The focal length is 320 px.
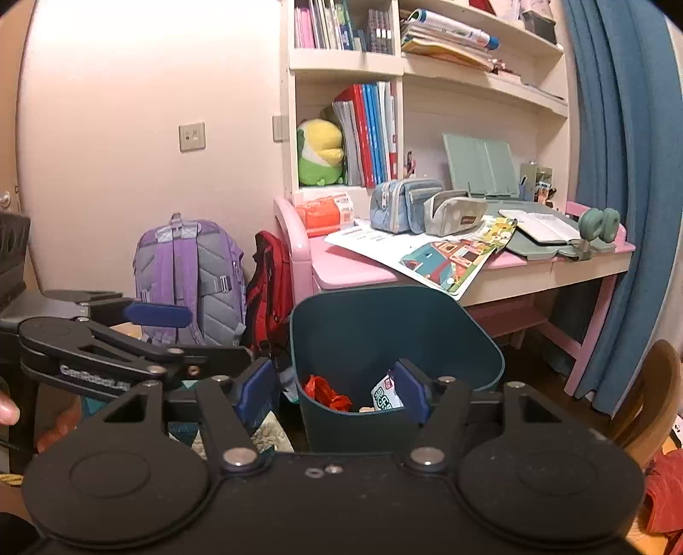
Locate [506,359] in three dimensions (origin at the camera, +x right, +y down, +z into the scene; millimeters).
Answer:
(841, 335, 1380)

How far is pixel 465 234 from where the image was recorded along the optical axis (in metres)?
0.643

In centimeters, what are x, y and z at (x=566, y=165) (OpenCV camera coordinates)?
(94.3, -51.6, 96.9)

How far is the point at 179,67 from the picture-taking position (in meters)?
0.715

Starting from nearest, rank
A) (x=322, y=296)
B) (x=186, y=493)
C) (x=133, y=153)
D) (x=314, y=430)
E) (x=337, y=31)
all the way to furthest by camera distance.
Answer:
(x=186, y=493)
(x=314, y=430)
(x=322, y=296)
(x=337, y=31)
(x=133, y=153)

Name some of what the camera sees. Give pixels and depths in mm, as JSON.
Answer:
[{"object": "crumpled red scrap", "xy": [327, 391], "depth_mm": 476}]

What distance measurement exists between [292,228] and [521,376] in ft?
4.186

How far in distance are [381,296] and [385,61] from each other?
2.140 ft

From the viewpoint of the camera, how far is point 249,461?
0.054 metres

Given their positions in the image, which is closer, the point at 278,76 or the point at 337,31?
the point at 337,31

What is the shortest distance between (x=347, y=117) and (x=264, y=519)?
2.750 feet

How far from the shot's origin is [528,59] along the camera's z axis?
89.7 cm

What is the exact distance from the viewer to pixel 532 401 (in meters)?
0.073

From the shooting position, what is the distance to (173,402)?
79mm

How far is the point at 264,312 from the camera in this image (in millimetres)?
811

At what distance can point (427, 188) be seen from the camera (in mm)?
618

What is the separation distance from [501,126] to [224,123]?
101.0 centimetres

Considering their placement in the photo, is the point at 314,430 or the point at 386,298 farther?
the point at 386,298
